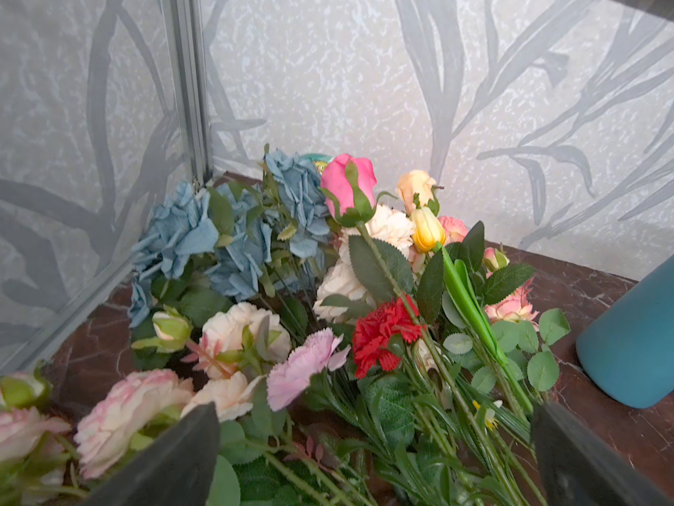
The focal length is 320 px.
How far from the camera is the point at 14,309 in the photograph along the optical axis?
1.156 ft

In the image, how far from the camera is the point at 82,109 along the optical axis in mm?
366

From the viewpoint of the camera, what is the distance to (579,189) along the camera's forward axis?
1.597ft

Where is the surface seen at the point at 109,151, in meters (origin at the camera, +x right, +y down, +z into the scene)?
(-0.268, -0.115, 0.413)

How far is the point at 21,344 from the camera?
36.9 cm

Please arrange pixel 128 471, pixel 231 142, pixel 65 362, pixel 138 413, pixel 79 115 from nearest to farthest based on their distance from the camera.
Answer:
pixel 128 471
pixel 138 413
pixel 65 362
pixel 79 115
pixel 231 142

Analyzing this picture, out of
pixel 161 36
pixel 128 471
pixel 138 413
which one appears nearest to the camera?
pixel 128 471

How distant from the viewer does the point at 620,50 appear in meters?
0.37

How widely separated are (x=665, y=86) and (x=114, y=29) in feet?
2.28

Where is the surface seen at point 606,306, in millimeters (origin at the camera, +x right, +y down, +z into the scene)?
(438, 82, 472)

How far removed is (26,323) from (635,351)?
64.3cm

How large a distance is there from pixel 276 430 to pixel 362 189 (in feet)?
0.62

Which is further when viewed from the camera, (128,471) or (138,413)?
(138,413)

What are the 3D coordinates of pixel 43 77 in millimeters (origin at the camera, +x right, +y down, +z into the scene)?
(-265, -151, 321)

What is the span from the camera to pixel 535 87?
416mm

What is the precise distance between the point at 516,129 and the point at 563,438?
19.37 inches

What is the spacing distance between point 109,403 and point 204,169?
41.1 cm

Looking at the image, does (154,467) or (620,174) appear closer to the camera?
(154,467)

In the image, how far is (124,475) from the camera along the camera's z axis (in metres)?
0.07

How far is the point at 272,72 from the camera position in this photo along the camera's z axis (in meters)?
0.48

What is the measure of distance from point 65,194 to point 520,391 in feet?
1.60

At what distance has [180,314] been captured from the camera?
0.31 meters

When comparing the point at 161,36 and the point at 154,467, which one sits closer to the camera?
the point at 154,467
